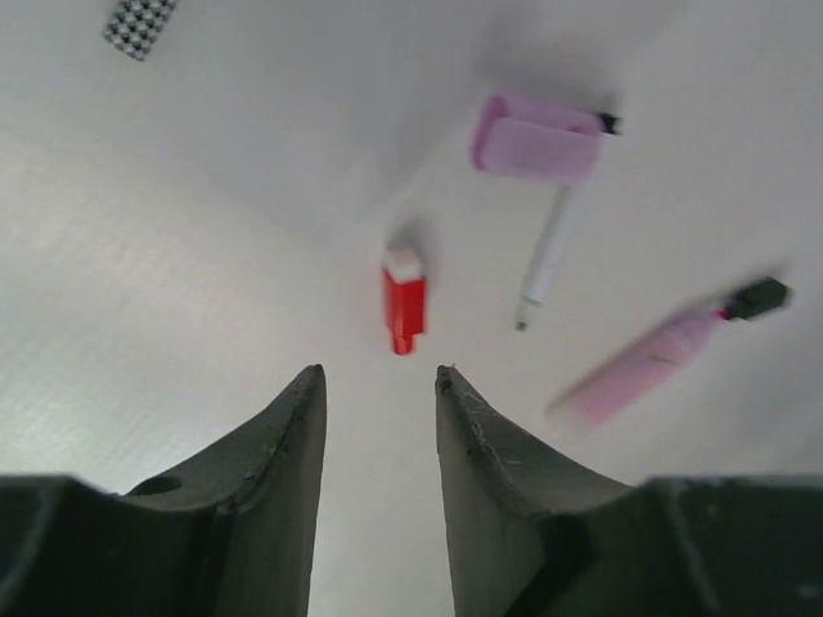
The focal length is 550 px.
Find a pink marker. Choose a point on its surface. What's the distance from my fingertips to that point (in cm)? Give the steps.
Where the fingertips would meet: at (380, 376), depth ≈ 14.9 cm
Pink marker: at (653, 359), depth ≈ 26.4 cm
Ahead = object depth - fingertip depth = 26.4 - 14.9 = 11.5 cm
Right of the fingertips ≈ 13.0 cm
Down from the fingertips ≈ 0.6 cm
Distance = √(ahead² + right² + down²) = √(11.5² + 13.0² + 0.6²) = 17.4 cm
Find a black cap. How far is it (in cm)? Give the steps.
Pixel: (763, 296)
Edges: (722, 313), (787, 286)
Size in the image = √((787 - 722)² + (313 - 286)²) = 70 px
True size ≈ 3.5 cm
Depth = focal length · true size / size in the image = 550 · 3.5 / 70 = 27.5 cm
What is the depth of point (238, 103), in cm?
14.3
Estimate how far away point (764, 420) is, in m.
0.372
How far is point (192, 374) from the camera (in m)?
0.187
